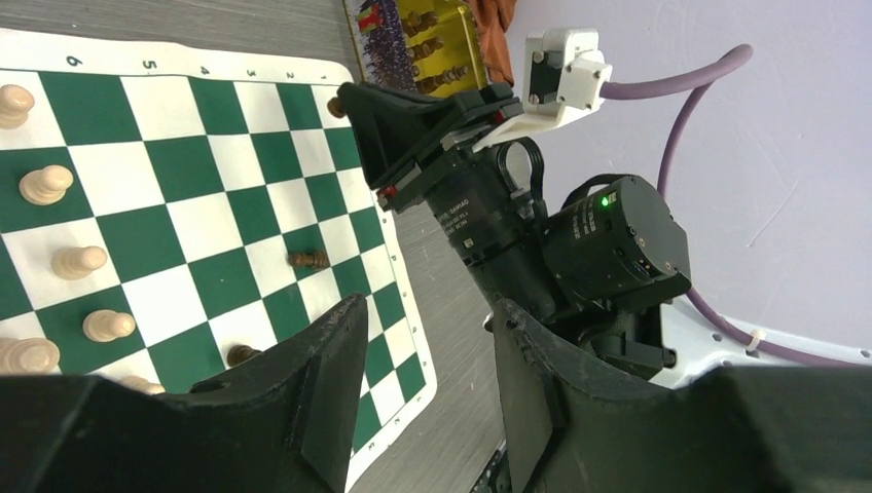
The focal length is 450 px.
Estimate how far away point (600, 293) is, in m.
0.246
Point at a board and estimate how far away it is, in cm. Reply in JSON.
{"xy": [194, 136], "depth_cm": 27.9}
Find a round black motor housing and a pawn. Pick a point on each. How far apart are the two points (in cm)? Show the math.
Round black motor housing: pixel (616, 240), depth ~ 21.8 cm
Pawn: pixel (107, 324), depth ~ 21.3 cm
Gap across the image ~ 25.1 cm
Depth gap = 21.8 - 21.3 = 0.5 cm
Distance = sqrt(gap across the image**2 + depth gap**2) = sqrt(25.1**2 + 0.5**2) = 25.1 cm
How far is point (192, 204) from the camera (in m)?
0.272
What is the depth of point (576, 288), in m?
0.248
